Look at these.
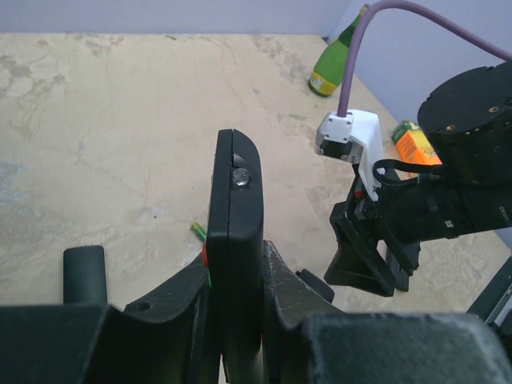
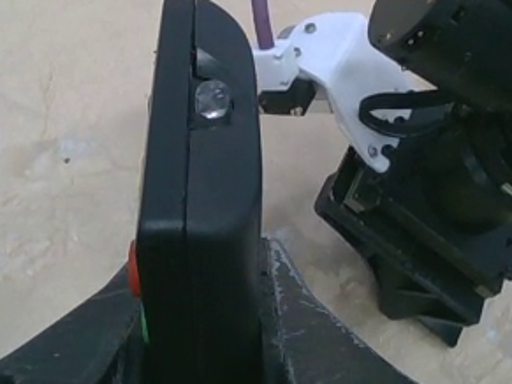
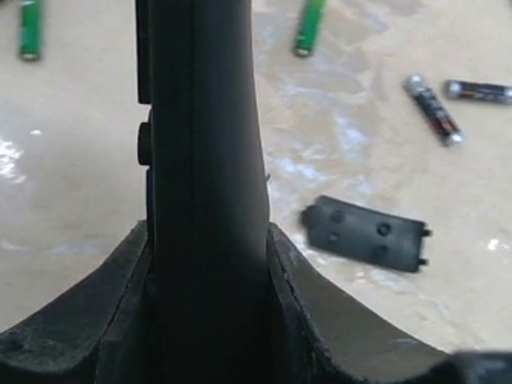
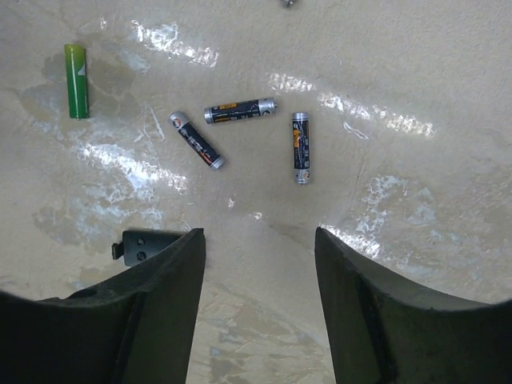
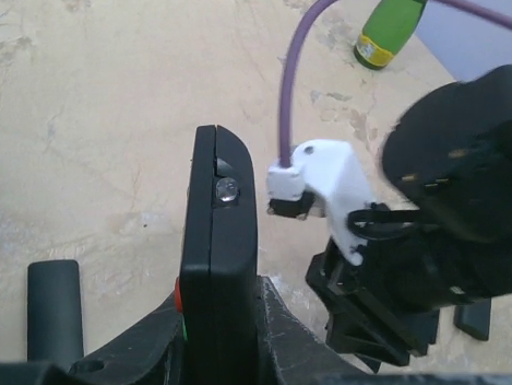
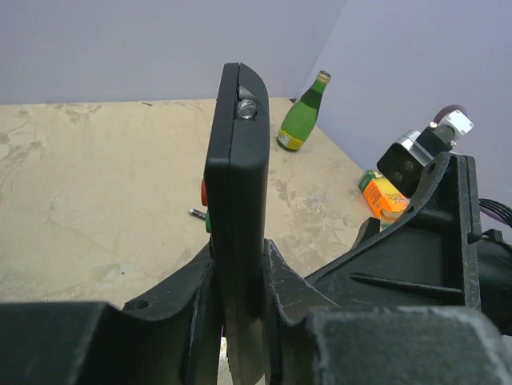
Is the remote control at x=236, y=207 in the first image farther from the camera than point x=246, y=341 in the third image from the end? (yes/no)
No
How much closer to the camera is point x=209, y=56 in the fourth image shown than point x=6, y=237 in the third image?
8.4 centimetres
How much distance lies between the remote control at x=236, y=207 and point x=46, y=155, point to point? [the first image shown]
40.0 centimetres
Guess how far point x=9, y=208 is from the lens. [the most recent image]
39.1 centimetres
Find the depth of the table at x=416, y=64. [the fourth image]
17.7 centimetres
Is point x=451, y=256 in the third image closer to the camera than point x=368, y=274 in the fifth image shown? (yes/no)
No
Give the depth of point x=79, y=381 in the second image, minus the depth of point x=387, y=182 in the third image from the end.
-12.1 centimetres
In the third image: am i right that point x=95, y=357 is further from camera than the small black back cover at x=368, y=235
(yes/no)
No
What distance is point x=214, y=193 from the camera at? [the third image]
9.6 centimetres
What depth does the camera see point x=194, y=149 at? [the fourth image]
19.4 centimetres
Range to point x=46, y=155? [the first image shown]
38.6 centimetres
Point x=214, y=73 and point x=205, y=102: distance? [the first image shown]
8.6 centimetres
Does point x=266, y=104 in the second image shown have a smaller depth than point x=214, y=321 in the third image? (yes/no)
No
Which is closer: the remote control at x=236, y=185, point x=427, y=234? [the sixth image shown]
The remote control at x=236, y=185
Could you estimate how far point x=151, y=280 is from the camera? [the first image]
35.0 centimetres
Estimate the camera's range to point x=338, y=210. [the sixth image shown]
64.8 centimetres
